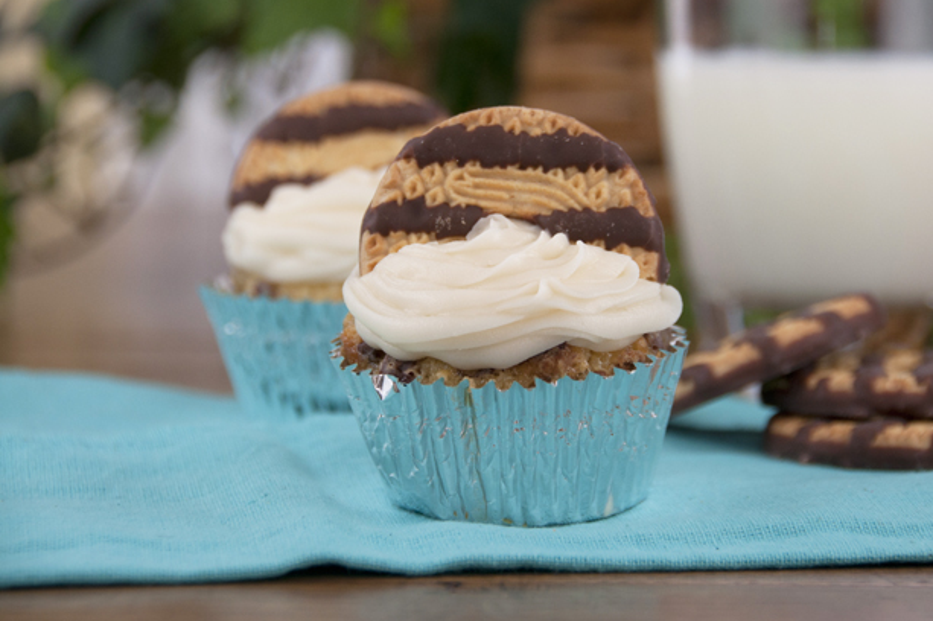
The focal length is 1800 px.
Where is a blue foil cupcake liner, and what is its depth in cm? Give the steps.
Location: (519, 442)
Edges: (370, 448), (662, 436)
Size in the image = √((662 − 370)² + (448 − 436)²) = 292 px
Physical size ≈ 5.5 cm
Depth = focal length × physical size ÷ size in the image = 1800 × 5.5 ÷ 292 = 33.9 cm
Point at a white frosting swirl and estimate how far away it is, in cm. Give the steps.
Location: (504, 297)
Edges: (346, 300), (678, 294)
Size in the image = √((678 − 346)² + (300 − 294)²) = 332 px
Physical size ≈ 6.1 cm
Depth = focal length × physical size ÷ size in the image = 1800 × 6.1 ÷ 332 = 33.1 cm
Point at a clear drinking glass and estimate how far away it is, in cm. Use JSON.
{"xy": [837, 117], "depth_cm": 47.9}
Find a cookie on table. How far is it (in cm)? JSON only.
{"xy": [904, 442], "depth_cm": 36.4}
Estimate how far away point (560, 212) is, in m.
0.350
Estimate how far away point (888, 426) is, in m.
0.367
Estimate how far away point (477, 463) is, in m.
0.337
